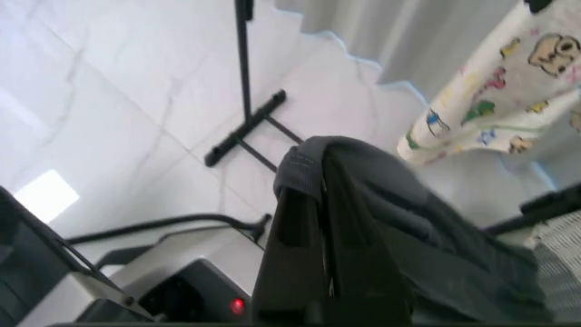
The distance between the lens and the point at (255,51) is 1218mm.
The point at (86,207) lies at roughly 890mm from the camera.
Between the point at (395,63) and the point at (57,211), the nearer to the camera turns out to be the point at (57,211).
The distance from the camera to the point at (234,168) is 983mm.
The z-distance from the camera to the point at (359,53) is 1249mm.
